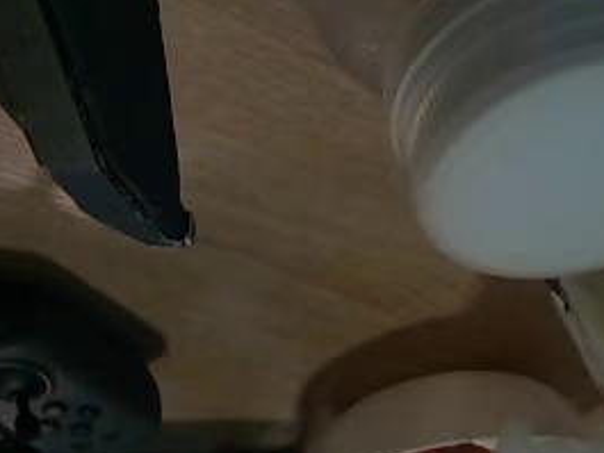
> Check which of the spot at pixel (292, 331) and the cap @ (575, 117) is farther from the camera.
spot at pixel (292, 331)
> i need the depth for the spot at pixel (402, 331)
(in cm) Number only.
35.9
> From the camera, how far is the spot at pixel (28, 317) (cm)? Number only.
29.5
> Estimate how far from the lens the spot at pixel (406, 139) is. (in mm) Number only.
86
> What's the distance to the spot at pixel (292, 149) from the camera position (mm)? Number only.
268
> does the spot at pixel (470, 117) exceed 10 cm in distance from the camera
no
